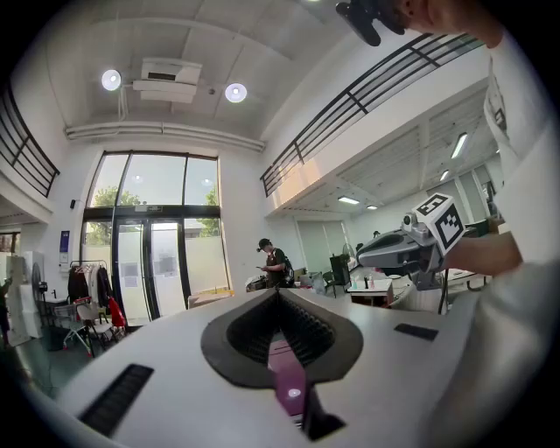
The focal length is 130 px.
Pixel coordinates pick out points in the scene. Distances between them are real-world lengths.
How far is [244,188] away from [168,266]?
2781 mm

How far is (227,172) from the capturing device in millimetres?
3576

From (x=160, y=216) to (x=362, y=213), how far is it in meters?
7.775

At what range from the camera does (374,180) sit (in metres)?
3.095

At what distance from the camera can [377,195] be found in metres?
4.213

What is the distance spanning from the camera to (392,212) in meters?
4.767

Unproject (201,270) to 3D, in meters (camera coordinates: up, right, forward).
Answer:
(-1.058, -1.708, 2.691)

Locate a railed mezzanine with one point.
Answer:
[367, 93]

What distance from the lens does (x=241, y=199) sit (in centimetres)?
354.2

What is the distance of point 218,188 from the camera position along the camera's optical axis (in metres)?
3.426

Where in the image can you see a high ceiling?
(201, 34)

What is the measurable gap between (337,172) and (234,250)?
275.8 cm

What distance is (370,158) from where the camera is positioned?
7.048 feet

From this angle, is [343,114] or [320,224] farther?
[320,224]

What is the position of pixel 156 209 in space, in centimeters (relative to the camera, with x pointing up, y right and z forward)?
(34.6, -278.4, 242.2)

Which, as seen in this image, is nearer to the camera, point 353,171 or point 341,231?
point 353,171

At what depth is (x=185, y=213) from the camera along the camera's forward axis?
2819 millimetres

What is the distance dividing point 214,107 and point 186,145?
1674 millimetres

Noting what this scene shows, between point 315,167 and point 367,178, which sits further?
point 367,178
